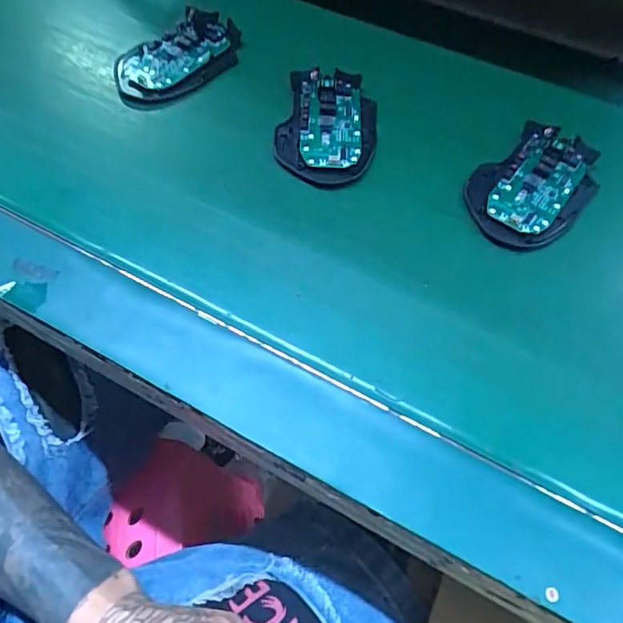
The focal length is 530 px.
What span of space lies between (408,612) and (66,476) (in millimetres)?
284

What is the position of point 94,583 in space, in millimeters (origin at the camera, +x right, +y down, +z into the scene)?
(-134, 168, 325)

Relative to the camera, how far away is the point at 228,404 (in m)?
0.292

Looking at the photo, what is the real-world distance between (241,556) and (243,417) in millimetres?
173

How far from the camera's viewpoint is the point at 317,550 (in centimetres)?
38.6

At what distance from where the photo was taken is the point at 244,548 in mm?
410

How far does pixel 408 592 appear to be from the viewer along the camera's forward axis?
37.2 centimetres

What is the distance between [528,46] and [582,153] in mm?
230

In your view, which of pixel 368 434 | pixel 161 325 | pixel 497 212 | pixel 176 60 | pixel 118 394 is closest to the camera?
pixel 368 434

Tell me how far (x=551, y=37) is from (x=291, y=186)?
36.2 cm

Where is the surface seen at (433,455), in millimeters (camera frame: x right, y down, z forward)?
(65, 77, 282)

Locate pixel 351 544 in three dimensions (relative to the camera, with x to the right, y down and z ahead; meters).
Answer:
(0.029, 0.169, 0.383)

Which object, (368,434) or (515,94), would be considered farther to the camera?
(515,94)

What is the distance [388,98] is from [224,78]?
136 millimetres

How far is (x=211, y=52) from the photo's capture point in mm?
454

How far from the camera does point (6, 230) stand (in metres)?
0.347

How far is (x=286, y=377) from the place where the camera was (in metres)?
0.298

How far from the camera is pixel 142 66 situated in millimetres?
433

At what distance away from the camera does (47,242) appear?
346 millimetres

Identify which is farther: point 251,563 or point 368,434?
point 251,563

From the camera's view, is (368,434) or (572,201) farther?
(572,201)

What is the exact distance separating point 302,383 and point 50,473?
0.842ft

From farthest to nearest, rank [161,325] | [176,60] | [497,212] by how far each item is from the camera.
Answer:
[176,60] → [497,212] → [161,325]
